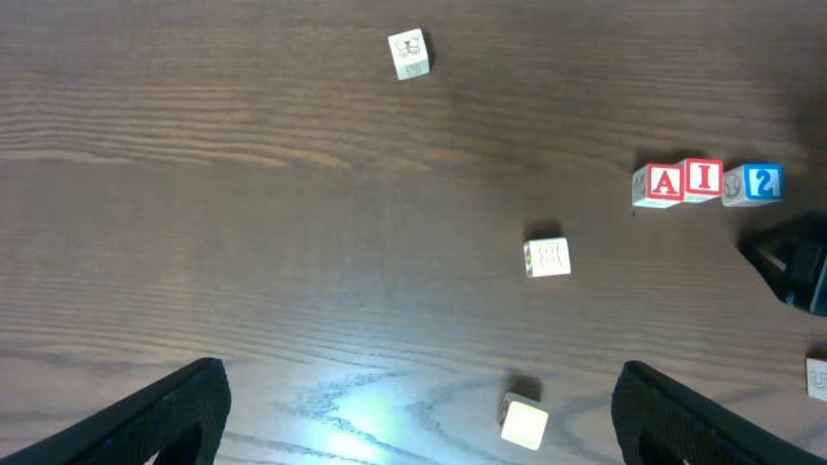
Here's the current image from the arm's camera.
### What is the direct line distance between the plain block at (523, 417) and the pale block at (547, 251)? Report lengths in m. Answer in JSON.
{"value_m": 0.133}

